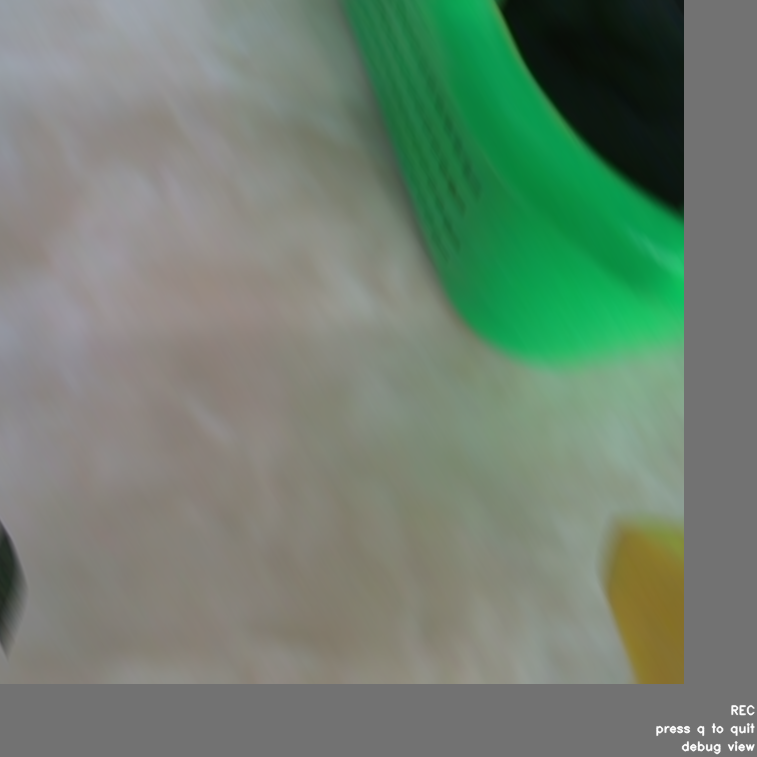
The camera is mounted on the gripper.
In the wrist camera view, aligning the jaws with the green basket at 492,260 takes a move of 4.7 cm right and 2.1 cm up.
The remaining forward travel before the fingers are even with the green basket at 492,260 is 7.8 cm.
